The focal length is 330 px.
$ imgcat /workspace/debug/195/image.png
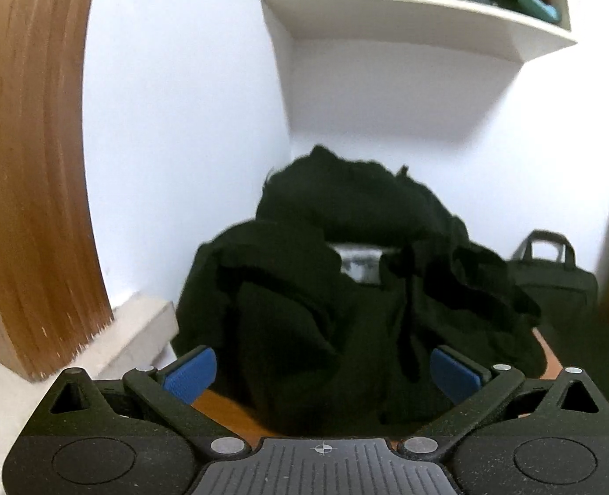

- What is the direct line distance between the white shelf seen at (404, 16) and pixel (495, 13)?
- 6.4 inches
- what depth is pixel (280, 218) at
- 20.7 inches
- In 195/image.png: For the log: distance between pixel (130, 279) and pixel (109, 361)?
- 3.5 inches
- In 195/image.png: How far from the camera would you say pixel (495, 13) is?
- 14.8 inches
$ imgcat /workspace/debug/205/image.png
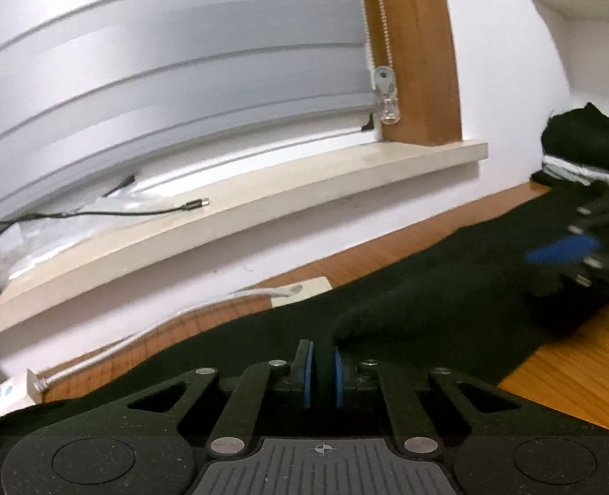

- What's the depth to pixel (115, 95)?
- 12.6 inches
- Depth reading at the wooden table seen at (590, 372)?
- 6.9 inches
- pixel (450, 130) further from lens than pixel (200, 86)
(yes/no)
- yes
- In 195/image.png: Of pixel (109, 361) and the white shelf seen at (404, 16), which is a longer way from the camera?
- the white shelf seen at (404, 16)
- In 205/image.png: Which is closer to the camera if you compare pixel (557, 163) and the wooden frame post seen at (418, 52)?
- the wooden frame post seen at (418, 52)
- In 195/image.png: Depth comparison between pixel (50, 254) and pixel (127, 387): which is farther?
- pixel (50, 254)
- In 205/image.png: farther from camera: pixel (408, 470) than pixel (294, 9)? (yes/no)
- no
